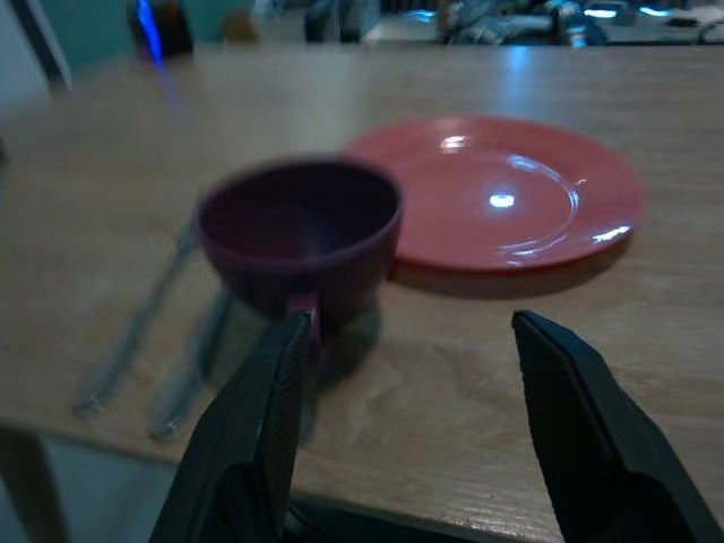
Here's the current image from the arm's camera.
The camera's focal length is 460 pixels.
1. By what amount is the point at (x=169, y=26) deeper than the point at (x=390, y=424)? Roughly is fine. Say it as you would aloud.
Twenty inches.
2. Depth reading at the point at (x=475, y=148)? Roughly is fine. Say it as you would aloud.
Fifteen inches.
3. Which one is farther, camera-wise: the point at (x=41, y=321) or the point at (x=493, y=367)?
The point at (x=41, y=321).
